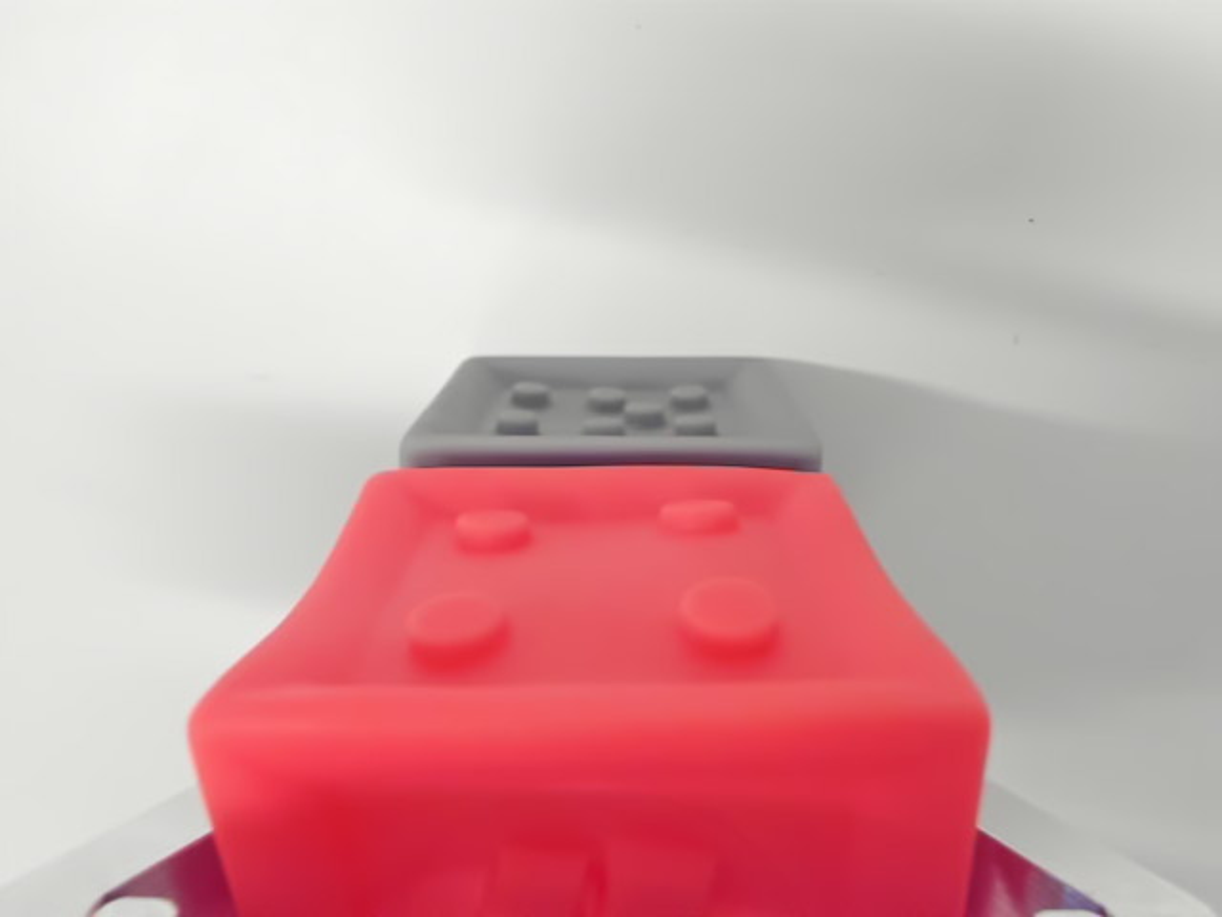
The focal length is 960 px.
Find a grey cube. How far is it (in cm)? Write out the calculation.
Location: (506, 409)
Edges: (427, 410), (801, 413)
Apparent size = √((801 − 427)² + (413 − 410)²) = 374 px
Real size ≈ 5.3 cm
Depth = focal length × real size / apparent size = 960 × 5.3 / 374 = 13.6 cm
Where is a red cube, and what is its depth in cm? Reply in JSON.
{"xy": [558, 692], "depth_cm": 6.9}
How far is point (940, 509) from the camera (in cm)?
17.7
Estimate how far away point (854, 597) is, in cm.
8.3
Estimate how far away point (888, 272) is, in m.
0.17
